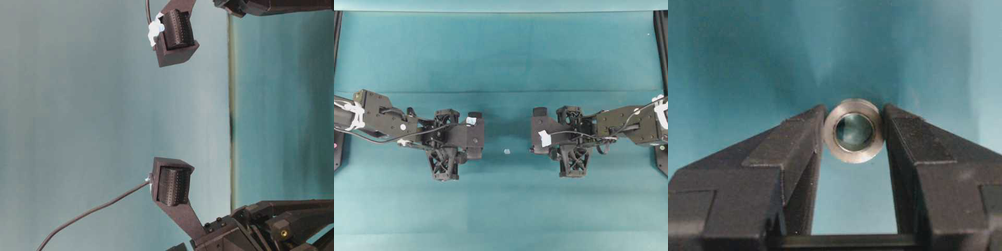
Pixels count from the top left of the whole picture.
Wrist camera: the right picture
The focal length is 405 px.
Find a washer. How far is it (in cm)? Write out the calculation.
Position in the image: (853, 155)
Endpoints: (849, 98), (855, 163)
Apparent size = √((855 − 849)² + (163 − 98)²) = 65 px
Real size ≈ 2.8 cm
Depth = focal length × real size ÷ apparent size = 405 × 2.8 ÷ 65 = 17.4 cm
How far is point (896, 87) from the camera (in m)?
0.156
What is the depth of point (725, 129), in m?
0.156
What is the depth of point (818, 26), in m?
0.152
